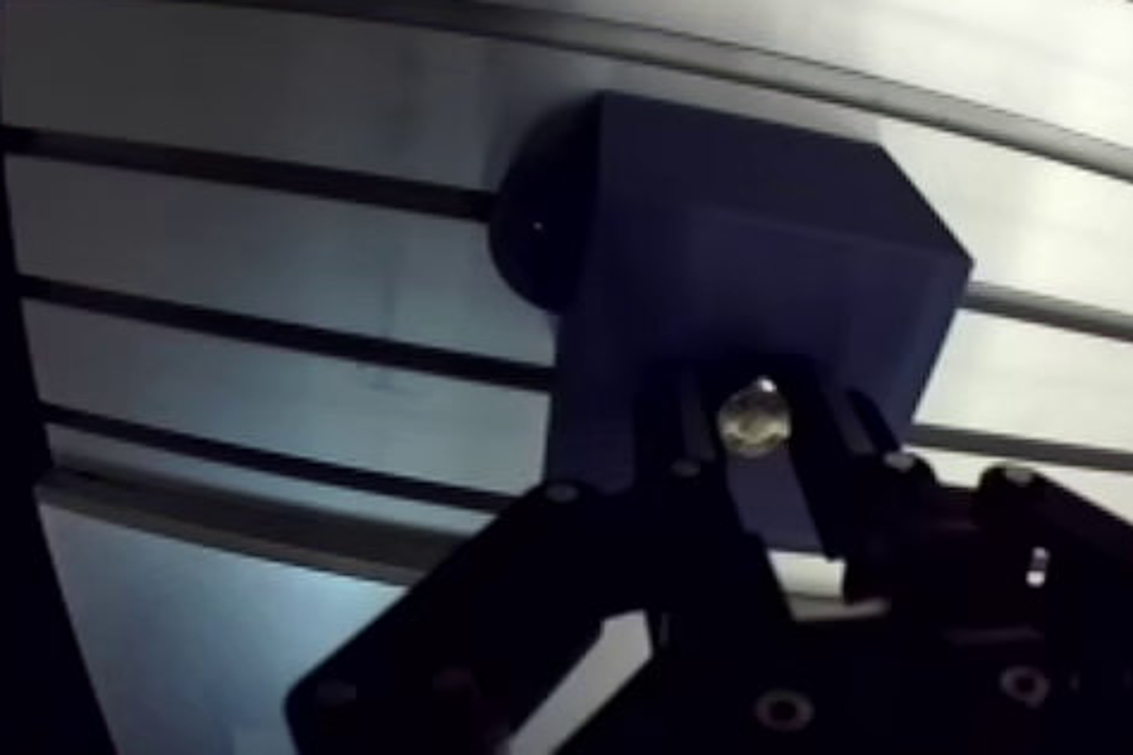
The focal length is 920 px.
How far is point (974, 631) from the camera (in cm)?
9.1
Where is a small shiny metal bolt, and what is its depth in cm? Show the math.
Location: (749, 416)
Edges: (736, 395), (771, 449)
Size in the image = sqrt((771 - 736)^2 + (449 - 395)^2) = 64 px
Physical size ≈ 1.2 cm
Depth = focal length * physical size / size in the image = 920 * 1.2 / 64 = 17.2 cm
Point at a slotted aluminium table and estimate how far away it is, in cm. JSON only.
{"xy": [252, 94], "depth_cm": 22.5}
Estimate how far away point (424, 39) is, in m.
0.218
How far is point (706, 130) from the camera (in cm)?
20.8
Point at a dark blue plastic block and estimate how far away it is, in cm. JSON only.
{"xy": [742, 240], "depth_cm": 16.5}
